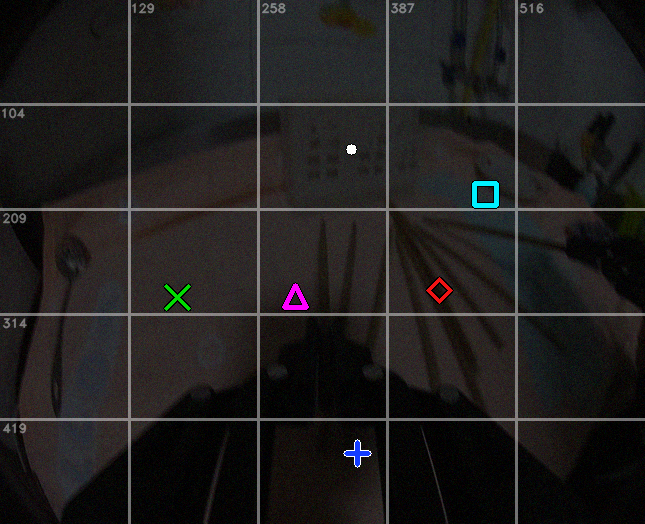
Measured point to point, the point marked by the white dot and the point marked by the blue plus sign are 0.283 m apart.
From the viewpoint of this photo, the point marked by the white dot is 0.259 m away.
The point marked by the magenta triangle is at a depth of 0.215 m.
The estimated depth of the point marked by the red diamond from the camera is 0.217 m.
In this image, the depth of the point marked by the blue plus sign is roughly 0.122 m.
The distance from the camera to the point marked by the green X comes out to 0.208 m.
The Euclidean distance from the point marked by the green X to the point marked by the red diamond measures 0.251 m.
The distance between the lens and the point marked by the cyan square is 0.379 m.
